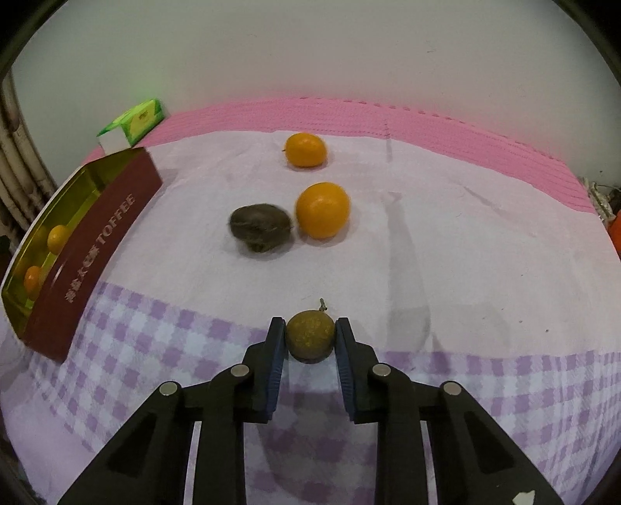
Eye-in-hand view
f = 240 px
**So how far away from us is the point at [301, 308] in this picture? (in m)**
roughly 0.139 meters

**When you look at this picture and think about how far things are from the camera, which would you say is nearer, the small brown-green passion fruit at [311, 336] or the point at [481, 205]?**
the small brown-green passion fruit at [311, 336]

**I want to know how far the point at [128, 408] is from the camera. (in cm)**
roughly 9.8 centimeters

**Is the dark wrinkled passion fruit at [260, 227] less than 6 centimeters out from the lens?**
no

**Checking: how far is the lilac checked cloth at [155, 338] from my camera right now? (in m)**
roughly 0.128 meters

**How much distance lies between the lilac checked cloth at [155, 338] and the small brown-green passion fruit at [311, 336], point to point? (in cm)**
roughly 10.5 centimeters

